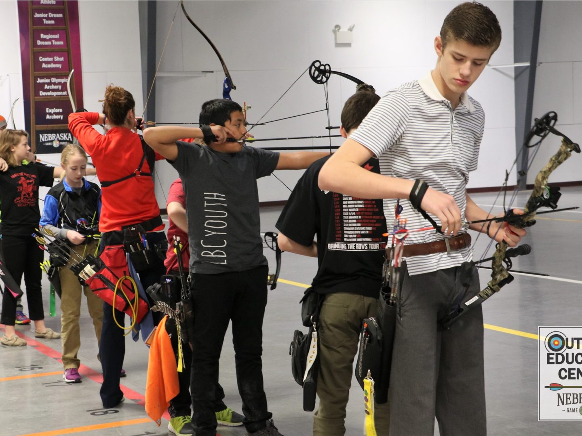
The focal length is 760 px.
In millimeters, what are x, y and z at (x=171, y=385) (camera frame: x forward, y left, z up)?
(3477, 553, -778)

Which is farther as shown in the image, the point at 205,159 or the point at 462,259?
the point at 205,159

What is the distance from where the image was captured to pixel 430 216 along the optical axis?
6.49 feet

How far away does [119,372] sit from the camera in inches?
157

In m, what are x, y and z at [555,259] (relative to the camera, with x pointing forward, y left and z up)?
(8.04, -2.77, -0.44)

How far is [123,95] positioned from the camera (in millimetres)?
3754

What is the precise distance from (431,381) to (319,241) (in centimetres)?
104

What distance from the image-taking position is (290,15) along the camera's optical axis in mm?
14795

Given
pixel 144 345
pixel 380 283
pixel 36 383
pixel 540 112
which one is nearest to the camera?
pixel 380 283

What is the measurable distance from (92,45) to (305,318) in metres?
11.7

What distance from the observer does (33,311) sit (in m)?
5.58

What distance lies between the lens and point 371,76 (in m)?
15.5

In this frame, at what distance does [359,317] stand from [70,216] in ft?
8.33

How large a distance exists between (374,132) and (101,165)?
222 cm

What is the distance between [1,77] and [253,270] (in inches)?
436

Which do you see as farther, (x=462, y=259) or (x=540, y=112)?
(x=540, y=112)

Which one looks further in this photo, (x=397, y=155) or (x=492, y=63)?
(x=492, y=63)

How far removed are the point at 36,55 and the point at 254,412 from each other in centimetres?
1127

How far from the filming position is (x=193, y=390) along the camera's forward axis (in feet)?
10.7

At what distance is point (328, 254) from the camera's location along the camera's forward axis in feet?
9.32

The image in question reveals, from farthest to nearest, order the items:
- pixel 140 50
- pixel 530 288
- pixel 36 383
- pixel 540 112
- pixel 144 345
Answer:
pixel 540 112
pixel 140 50
pixel 530 288
pixel 144 345
pixel 36 383

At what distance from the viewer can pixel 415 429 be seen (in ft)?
6.66

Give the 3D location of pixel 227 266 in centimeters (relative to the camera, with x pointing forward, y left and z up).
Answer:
(323, 27, -21)
